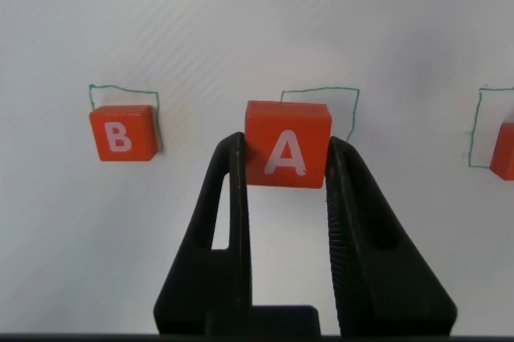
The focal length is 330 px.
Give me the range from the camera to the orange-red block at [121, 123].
The depth is 17.6 centimetres.
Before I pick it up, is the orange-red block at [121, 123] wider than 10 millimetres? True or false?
true
